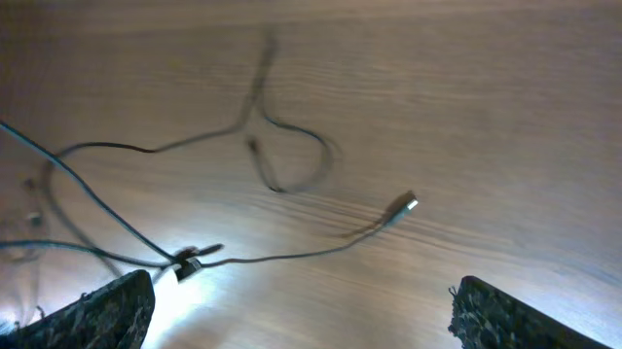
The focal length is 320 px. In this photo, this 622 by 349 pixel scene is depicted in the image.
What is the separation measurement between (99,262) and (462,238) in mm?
637

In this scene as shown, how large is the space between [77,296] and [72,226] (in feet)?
0.47

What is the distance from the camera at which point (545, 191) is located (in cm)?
33.6

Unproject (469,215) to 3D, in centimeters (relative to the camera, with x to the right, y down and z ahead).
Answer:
(18.2, 4.7, 36.4)

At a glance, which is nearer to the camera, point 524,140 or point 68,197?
point 524,140

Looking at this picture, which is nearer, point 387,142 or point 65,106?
point 387,142

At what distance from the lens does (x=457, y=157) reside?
366mm

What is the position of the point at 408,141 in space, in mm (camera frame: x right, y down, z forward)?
(118, -40, 385)

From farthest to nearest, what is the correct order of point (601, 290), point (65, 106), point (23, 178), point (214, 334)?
point (23, 178), point (65, 106), point (214, 334), point (601, 290)

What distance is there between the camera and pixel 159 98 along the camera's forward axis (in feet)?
1.74

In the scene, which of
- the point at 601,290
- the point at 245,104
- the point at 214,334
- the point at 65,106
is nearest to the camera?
the point at 601,290

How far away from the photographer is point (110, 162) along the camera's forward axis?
57.9cm

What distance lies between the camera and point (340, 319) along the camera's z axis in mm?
427

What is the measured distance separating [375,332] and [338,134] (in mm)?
263

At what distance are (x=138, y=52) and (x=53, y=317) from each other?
59.1 cm

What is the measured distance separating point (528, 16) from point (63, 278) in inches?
35.26

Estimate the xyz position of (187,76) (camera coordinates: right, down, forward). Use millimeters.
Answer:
(-199, -158, 505)

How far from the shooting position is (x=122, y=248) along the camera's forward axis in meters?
0.58

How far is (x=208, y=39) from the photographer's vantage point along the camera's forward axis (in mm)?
487

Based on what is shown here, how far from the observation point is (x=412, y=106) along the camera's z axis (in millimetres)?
382

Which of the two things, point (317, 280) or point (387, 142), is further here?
point (317, 280)

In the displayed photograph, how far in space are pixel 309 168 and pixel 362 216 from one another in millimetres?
96

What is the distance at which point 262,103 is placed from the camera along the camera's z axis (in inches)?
18.00
